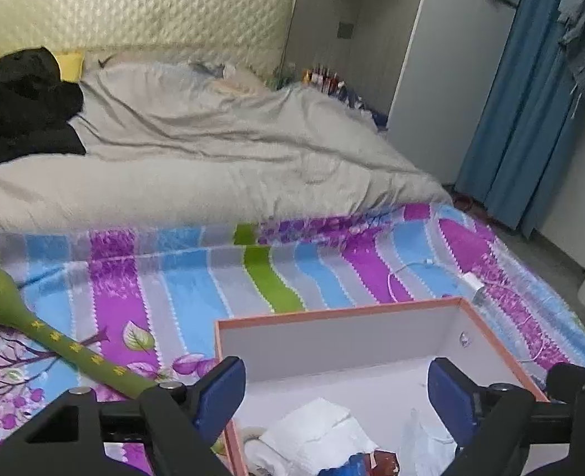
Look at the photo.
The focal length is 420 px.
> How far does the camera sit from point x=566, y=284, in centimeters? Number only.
185.3
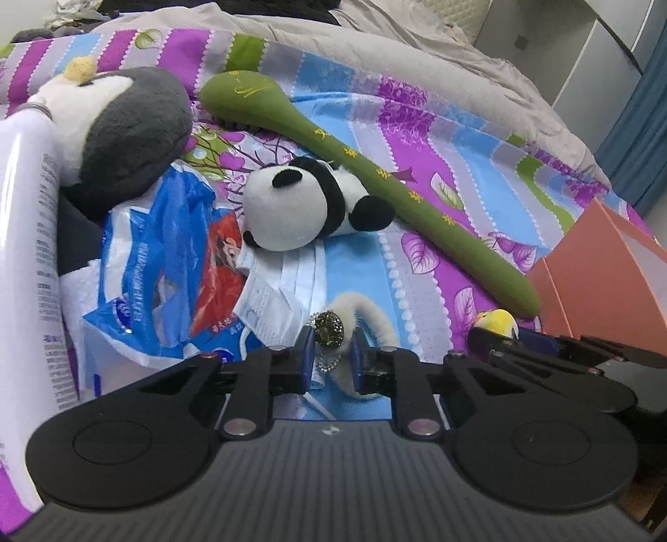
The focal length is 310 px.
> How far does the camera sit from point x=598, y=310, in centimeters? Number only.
18.5
